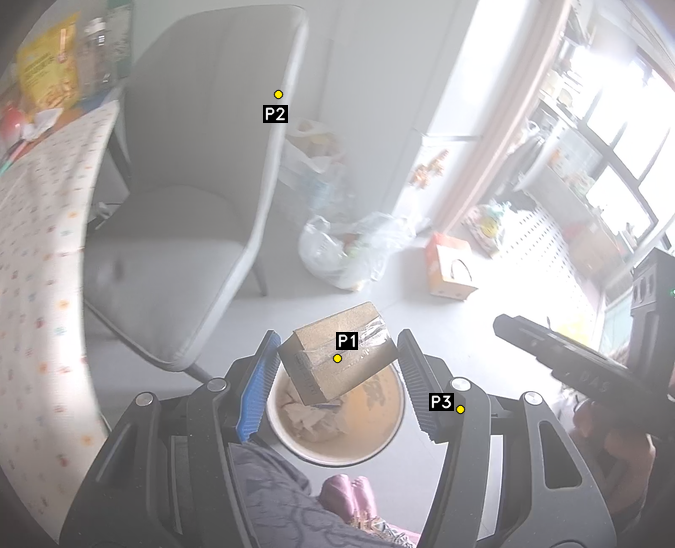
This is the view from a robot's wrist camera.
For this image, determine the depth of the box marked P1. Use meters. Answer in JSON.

{"value_m": 0.095}

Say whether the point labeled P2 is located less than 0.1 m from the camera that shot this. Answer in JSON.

{"value": false}

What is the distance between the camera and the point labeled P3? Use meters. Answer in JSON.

{"value_m": 0.062}

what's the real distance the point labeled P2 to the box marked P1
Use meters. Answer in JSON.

{"value_m": 0.389}

